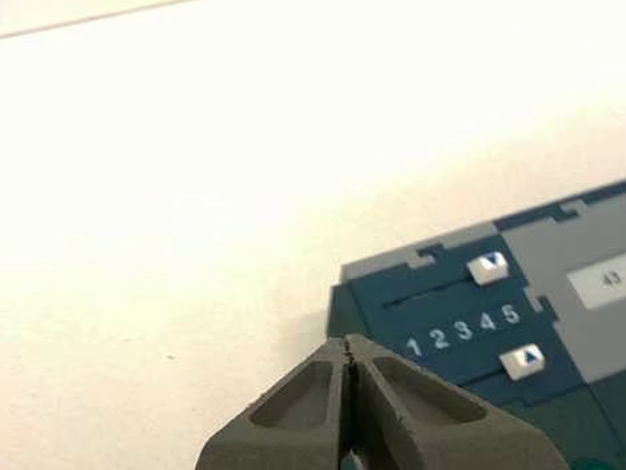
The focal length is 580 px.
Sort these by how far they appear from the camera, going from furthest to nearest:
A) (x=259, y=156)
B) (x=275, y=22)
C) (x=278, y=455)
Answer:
(x=275, y=22), (x=259, y=156), (x=278, y=455)

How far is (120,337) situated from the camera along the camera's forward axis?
412mm

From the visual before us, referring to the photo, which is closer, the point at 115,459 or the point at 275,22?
the point at 115,459

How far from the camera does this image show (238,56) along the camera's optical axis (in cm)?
55.0

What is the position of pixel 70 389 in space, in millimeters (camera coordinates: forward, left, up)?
(392, 168, -107)

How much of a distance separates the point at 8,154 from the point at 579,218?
44.7 cm

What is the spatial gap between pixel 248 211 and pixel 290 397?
0.373 m

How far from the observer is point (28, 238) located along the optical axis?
0.449 meters

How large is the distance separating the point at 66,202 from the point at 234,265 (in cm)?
15.0

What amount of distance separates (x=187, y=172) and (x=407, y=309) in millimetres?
237

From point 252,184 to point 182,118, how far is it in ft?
0.314

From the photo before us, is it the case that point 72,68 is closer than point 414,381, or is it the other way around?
point 414,381

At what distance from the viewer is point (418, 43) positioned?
1.852 feet

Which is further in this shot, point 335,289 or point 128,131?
point 128,131

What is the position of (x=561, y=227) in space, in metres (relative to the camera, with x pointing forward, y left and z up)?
(0.366, -0.156, 0.004)

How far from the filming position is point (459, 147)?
50.3cm

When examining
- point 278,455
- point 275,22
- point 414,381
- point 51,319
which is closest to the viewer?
point 278,455

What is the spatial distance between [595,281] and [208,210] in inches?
11.19

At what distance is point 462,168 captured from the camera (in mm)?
491

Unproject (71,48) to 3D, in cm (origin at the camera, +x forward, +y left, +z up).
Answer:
(55.1, 22.9, 17.6)

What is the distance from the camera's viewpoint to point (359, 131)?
510 mm

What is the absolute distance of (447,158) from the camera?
1.631 ft

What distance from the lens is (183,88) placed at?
0.529m
